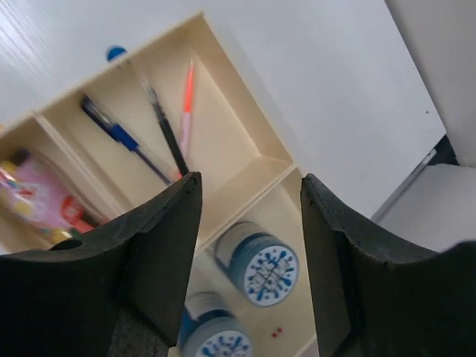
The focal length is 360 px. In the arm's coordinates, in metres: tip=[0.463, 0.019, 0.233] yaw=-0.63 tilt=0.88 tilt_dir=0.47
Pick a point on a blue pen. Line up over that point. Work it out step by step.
Blue pen: at (115, 133)
Going straight down, the gripper lands at: (148, 131)
Gap right in the picture ≈ -0.031 m
Gap up in the picture ≈ 0.001 m
Picture right, in the arm's axes = (cos(yaw), sin(yaw)) = (cos(-0.63), sin(-0.63)) = (0.808, -0.589)
Picture up, in the arm's axes = (-sin(yaw), cos(yaw)) = (0.589, 0.808)
Move = gap right * picture right + gap up * picture up = -0.031 * (0.808, -0.589) + 0.001 * (0.589, 0.808) = (-0.024, 0.019) m
Goal = tip + move = (0.463, 0.019) + (-0.024, 0.019) = (0.439, 0.038) m
Length of the move = sqrt((-0.024)^2 + 0.019^2) = 0.031 m
Already lined up (within 0.02 m)? 0.031 >= 0.02, so no
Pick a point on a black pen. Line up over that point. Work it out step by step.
Black pen: at (165, 133)
Going straight down, the gripper lands at: (148, 131)
Gap right in the picture ≈ 0.015 m
Gap up in the picture ≈ -0.002 m
Picture right, in the arm's axes = (cos(yaw), sin(yaw)) = (cos(-0.63), sin(-0.63)) = (0.808, -0.589)
Picture up, in the arm's axes = (-sin(yaw), cos(yaw)) = (0.589, 0.808)
Move = gap right * picture right + gap up * picture up = 0.015 * (0.808, -0.589) + (-0.002) * (0.589, 0.808) = (0.011, -0.010) m
Goal = tip + move = (0.463, 0.019) + (0.011, -0.010) = (0.474, 0.009) m
Length of the move = sqrt(0.011^2 + (-0.010)^2) = 0.015 m
Already lined up (within 0.02 m)? 0.015 < 0.02, so yes
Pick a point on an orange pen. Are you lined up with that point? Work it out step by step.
Orange pen: at (186, 105)
Going straight down, the gripper lands at: (148, 131)
Gap right in the picture ≈ 0.038 m
Gap up in the picture ≈ 0.025 m
Picture right, in the arm's axes = (cos(yaw), sin(yaw)) = (cos(-0.63), sin(-0.63)) = (0.808, -0.589)
Picture up, in the arm's axes = (-sin(yaw), cos(yaw)) = (0.589, 0.808)
Move = gap right * picture right + gap up * picture up = 0.038 * (0.808, -0.589) + 0.025 * (0.589, 0.808) = (0.045, -0.002) m
Goal = tip + move = (0.463, 0.019) + (0.045, -0.002) = (0.508, 0.017) m
Length of the move = sqrt(0.045^2 + (-0.002)^2) = 0.045 m
Lined up (within 0.02 m)? 0.045 >= 0.02, so no
